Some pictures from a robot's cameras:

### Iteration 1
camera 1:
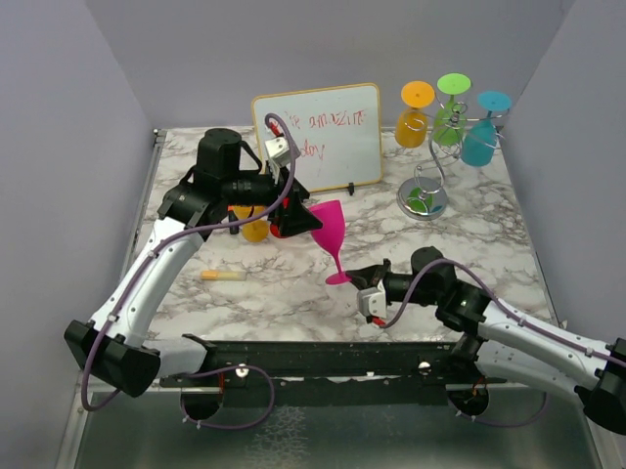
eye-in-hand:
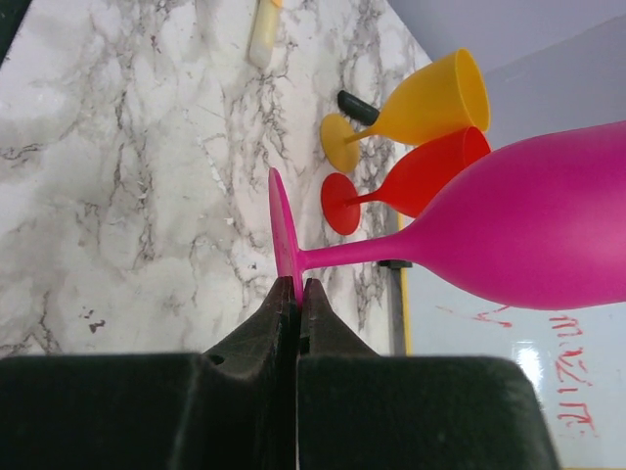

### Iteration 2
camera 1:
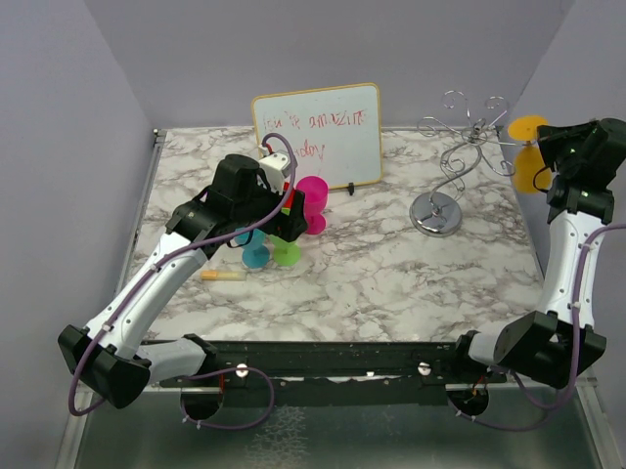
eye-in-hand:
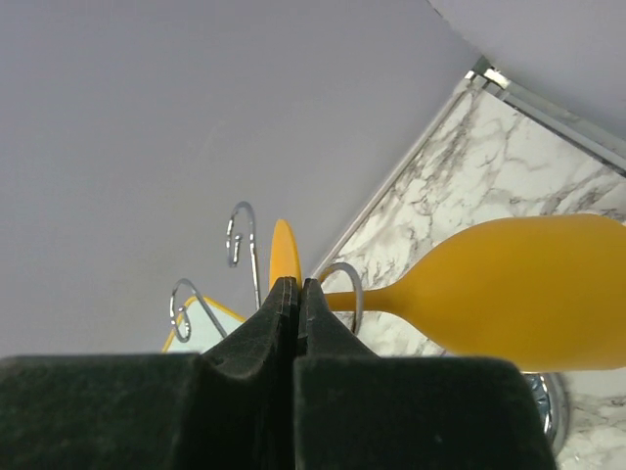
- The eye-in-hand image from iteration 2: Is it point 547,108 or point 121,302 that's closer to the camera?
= point 547,108
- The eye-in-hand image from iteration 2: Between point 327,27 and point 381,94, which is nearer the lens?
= point 327,27
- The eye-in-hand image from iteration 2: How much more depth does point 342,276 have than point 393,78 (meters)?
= 0.134
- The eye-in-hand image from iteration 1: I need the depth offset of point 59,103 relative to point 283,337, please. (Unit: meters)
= 0.155
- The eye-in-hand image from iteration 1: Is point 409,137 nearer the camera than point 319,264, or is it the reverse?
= point 319,264
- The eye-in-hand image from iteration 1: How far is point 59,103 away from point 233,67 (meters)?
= 0.164
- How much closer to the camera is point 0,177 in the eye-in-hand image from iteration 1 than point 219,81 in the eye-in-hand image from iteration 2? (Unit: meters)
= 0.233
